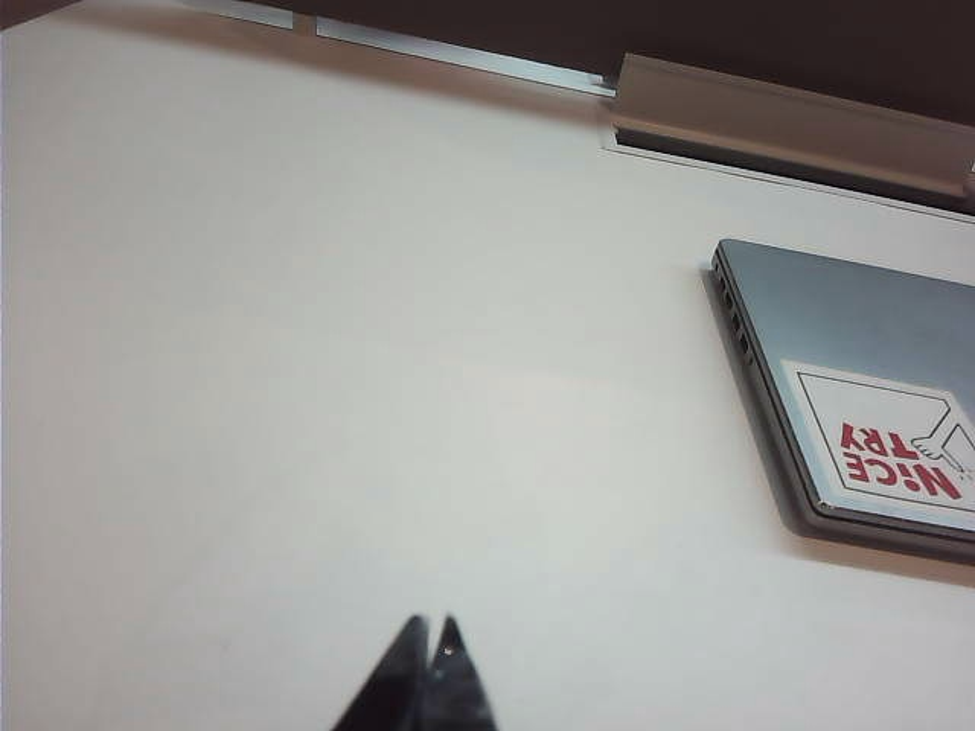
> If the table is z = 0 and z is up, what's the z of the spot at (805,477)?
Approximately 0.6 in
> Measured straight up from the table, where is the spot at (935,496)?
Approximately 0.8 in
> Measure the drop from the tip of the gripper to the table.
Approximately 4.5 in
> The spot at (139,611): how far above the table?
Approximately 0.0 in
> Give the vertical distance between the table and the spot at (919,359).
Approximately 0.8 in
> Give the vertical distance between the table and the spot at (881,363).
Approximately 0.8 in
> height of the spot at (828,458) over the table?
Approximately 0.8 in
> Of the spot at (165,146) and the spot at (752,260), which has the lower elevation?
The spot at (165,146)
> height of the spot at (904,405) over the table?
Approximately 0.8 in
